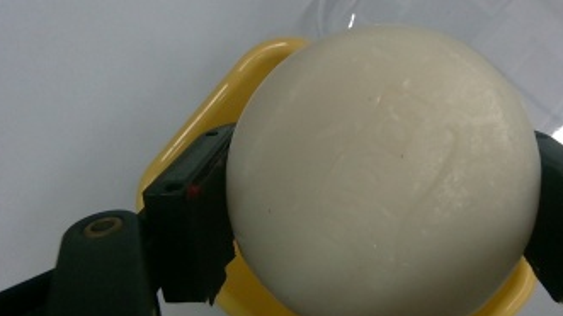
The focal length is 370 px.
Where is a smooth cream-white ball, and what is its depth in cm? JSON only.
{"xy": [383, 172], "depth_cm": 6.7}
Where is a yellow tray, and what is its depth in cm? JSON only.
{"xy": [245, 299], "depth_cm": 13.1}
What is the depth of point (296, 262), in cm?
7.0
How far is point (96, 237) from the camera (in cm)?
6.3
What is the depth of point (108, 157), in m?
0.17
